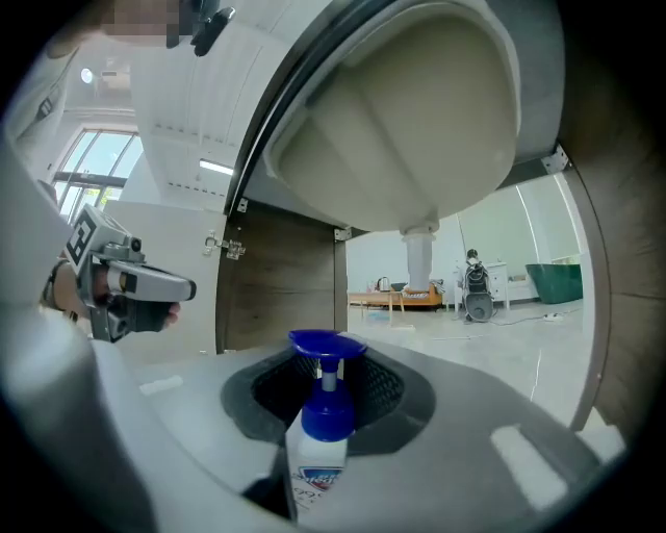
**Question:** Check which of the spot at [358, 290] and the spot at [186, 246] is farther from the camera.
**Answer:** spot at [358, 290]

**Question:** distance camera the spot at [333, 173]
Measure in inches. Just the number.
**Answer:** 8.9

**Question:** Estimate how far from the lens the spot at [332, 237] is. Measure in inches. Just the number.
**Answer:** 25.0

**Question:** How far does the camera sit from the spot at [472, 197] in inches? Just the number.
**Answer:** 7.9

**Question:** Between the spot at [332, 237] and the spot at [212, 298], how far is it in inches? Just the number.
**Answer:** 18.3

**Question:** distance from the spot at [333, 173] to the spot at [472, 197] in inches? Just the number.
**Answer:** 9.3

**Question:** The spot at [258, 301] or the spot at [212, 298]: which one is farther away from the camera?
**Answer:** spot at [258, 301]

